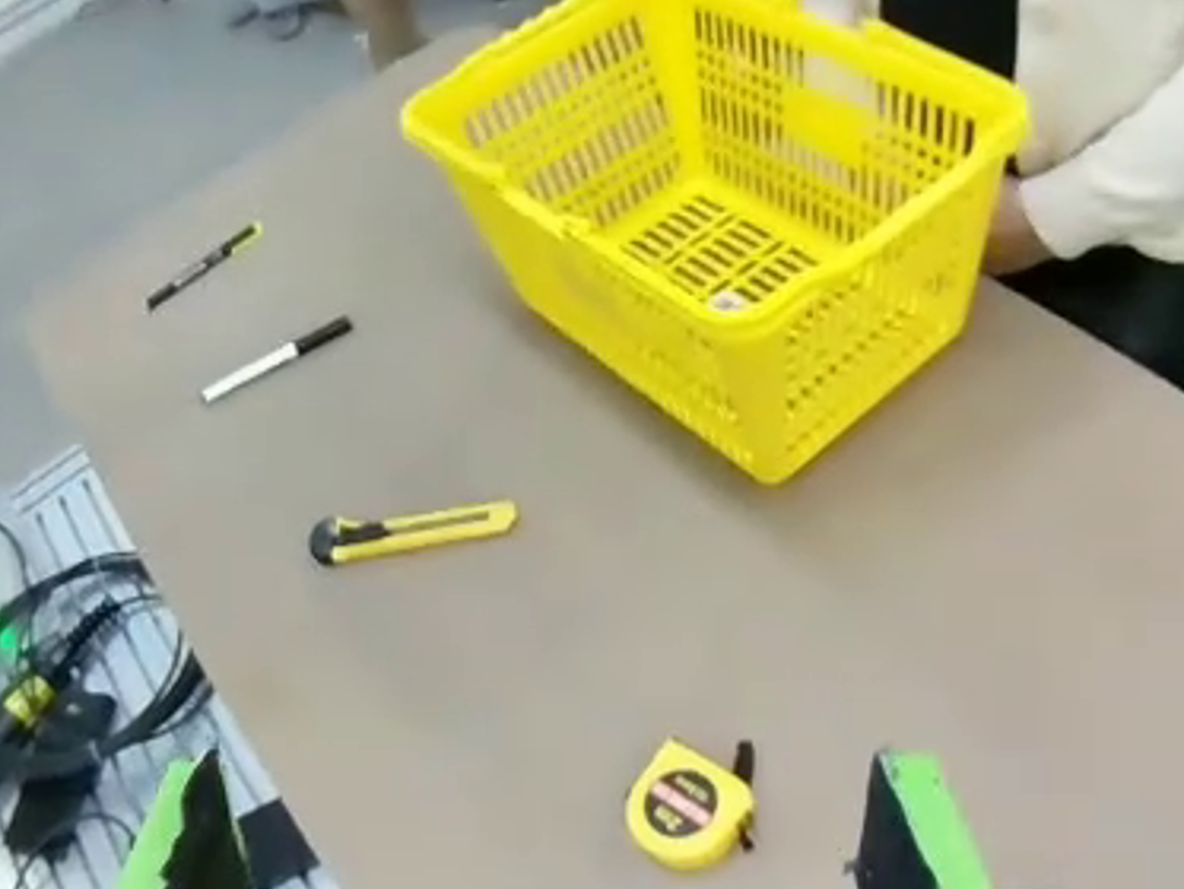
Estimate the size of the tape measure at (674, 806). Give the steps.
Physical size: about 6.6 cm
Opposite edges: (626, 806), (753, 806)
Apparent size = 753 - 626 = 127 px
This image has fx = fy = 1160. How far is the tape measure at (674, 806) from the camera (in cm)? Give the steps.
Distance from the camera = focal length * physical size / apparent size = 1160 * 6.6 / 127 = 60.3 cm
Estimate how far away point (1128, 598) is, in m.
0.597
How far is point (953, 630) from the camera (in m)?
0.619
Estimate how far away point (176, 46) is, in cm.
352.6
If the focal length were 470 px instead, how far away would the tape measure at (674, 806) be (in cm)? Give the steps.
Distance from the camera = focal length * physical size / apparent size = 470 * 6.6 / 127 = 24.4 cm
